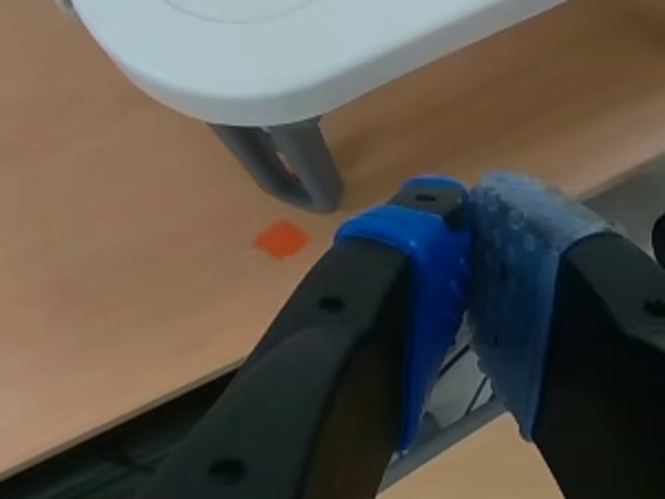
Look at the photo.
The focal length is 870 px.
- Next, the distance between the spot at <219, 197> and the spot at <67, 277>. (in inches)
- 3.6 in
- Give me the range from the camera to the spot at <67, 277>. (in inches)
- 18.6 in
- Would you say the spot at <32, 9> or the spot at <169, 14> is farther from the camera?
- The spot at <32, 9>
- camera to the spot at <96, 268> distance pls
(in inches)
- 18.6 in
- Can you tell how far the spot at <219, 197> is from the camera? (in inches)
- 18.6 in
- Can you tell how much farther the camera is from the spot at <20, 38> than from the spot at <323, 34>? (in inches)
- 10.1 in
